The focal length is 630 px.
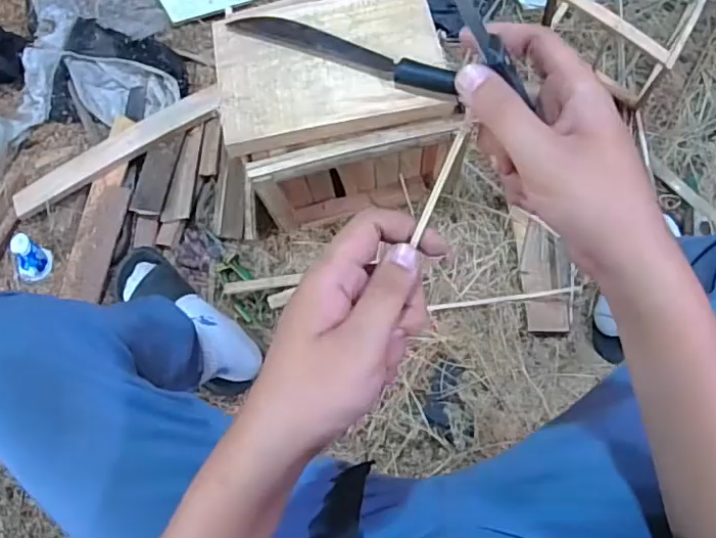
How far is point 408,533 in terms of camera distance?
0.439 m

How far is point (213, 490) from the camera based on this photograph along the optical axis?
0.308 m

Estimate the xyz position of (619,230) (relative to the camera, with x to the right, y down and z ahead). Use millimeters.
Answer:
(127, -20, 288)

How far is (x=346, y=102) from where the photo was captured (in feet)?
2.465

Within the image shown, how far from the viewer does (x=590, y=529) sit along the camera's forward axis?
0.404 metres

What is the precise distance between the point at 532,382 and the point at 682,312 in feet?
2.025

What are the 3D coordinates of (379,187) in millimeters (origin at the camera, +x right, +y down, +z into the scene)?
(33, -124, 954)

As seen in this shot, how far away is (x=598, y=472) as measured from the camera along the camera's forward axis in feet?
1.386

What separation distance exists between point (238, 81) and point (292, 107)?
8.1 cm

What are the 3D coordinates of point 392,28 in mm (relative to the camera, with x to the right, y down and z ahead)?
(43, -314, 777)

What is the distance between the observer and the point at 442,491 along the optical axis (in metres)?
0.470

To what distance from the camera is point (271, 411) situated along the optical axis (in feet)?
0.993

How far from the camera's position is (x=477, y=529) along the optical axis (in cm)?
42.1

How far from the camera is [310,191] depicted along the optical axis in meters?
0.929
